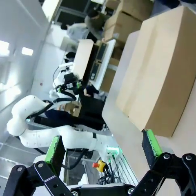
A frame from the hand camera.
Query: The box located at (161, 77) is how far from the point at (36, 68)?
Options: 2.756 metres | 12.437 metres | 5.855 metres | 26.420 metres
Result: 5.855 metres
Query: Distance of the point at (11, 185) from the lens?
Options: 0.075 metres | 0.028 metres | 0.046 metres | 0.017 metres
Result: 0.075 metres
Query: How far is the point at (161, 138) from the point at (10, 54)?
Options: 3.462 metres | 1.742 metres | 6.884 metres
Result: 3.462 metres
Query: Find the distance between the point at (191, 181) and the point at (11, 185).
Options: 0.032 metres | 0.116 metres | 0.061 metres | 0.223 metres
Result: 0.116 metres
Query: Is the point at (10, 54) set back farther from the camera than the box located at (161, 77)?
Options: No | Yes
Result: Yes
